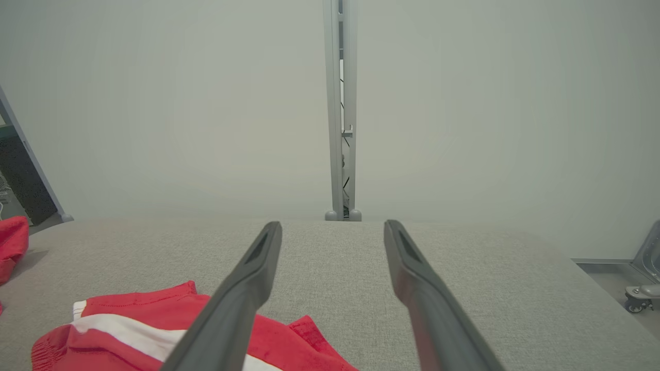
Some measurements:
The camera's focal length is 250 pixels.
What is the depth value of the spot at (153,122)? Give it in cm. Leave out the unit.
71.9
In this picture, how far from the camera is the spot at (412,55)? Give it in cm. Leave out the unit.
60.9
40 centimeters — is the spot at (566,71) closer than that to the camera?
no
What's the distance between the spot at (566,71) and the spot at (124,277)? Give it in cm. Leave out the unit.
99.5
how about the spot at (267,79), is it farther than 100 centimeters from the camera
no
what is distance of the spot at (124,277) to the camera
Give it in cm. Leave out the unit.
35.5
